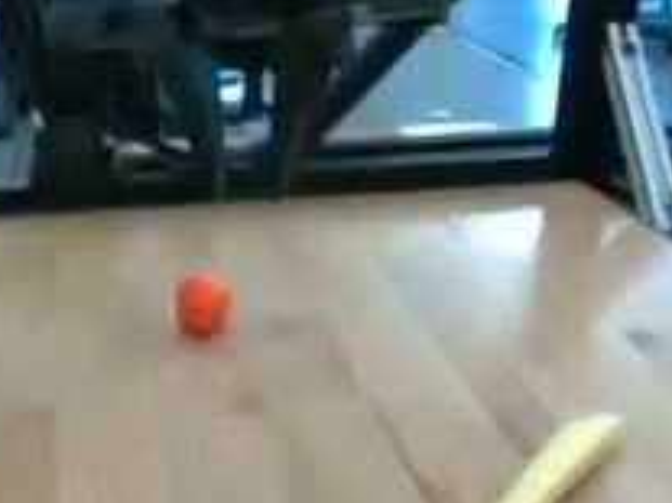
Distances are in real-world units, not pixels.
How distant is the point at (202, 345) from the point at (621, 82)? Close to 15.3 inches.
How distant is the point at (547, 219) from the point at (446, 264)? Close to 4.5 inches.
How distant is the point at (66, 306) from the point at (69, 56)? Close to 8.5 inches.
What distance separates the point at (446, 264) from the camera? It's 25.7 inches away.
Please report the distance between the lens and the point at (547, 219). Approximately 29.1 inches.
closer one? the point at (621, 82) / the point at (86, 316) Looks like the point at (86, 316).
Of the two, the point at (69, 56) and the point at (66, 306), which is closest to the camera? The point at (66, 306) is closer.
